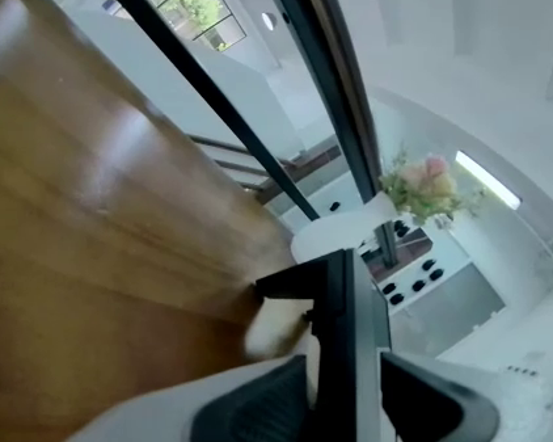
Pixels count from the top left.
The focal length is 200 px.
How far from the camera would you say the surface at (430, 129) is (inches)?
64.7 inches.
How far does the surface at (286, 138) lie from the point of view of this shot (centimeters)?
208.6 centimeters.
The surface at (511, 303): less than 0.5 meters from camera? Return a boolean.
False
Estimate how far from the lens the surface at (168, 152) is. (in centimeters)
21.1 centimeters.
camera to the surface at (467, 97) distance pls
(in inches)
51.5 inches.
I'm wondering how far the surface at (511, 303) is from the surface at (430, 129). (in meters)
2.717 meters.
